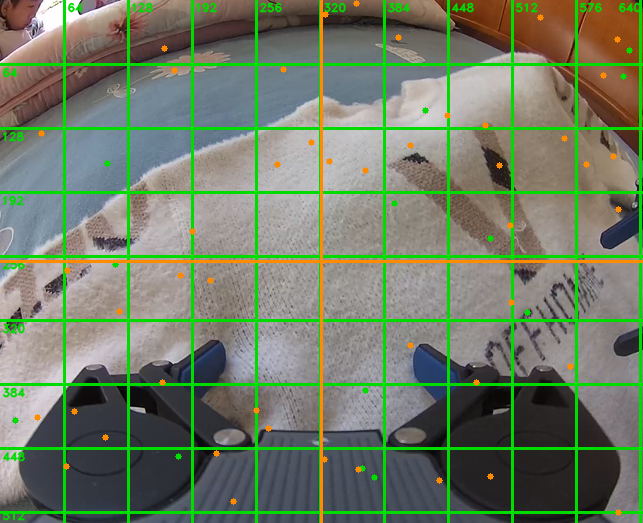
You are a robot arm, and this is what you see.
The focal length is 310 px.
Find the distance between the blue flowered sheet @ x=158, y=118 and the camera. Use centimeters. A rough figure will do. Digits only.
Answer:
30
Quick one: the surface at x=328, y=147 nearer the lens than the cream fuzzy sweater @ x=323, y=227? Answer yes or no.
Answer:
no
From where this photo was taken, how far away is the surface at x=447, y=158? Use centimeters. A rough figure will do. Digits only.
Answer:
20
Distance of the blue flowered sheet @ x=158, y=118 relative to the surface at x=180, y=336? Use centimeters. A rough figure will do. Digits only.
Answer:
29
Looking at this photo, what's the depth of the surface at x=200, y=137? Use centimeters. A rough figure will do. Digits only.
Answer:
28
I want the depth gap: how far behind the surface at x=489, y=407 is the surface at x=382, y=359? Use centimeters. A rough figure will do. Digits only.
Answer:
7
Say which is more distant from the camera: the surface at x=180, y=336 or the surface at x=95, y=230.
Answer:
surface at x=95, y=230
